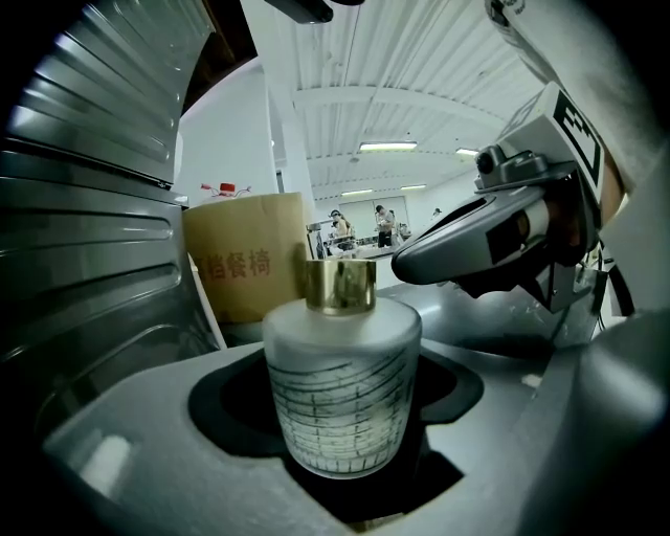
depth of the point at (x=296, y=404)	60 mm.
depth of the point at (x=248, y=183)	935 mm.
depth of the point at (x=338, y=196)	5622 mm.
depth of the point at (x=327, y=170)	3846 mm.
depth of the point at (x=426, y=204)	5780 mm.
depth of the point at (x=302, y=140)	1712 mm.
